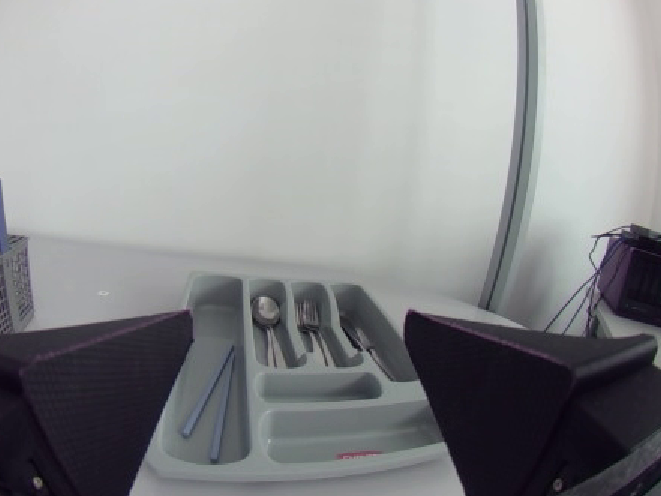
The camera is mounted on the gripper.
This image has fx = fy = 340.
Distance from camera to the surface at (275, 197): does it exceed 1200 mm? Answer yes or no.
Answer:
No
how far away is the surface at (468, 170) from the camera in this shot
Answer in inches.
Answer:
Approximately 34.1 in
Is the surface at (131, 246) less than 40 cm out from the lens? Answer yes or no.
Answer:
No
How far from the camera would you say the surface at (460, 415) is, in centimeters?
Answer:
Approximately 7.0 cm
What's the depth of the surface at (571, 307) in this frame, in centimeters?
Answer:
Approximately 101.1 cm
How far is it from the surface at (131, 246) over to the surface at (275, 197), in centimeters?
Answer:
Approximately 37.9 cm
